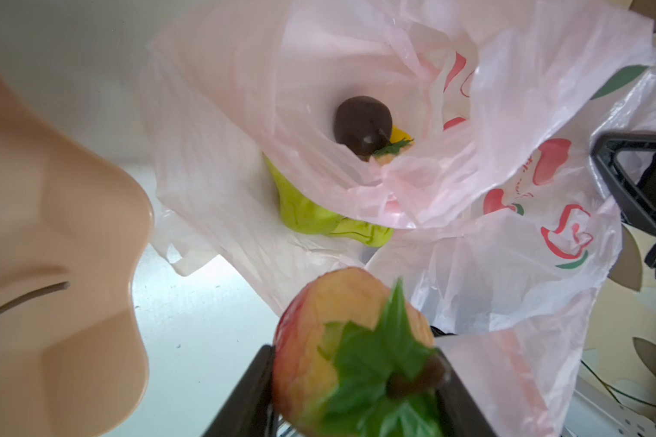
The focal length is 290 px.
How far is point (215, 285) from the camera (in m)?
0.244
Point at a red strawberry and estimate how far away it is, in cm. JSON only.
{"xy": [333, 346], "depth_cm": 6.8}
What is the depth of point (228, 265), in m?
0.251
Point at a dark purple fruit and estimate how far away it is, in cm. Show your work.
Pixel: (361, 124)
Edge pixels: (338, 107), (389, 143)
Apparent size = √((389 − 338)² + (143 − 107)²) = 62 px
True size ≈ 6.4 cm
Distance = focal length × true size ÷ apparent size = 290 × 6.4 ÷ 62 = 29.9 cm
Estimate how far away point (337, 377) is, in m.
0.065
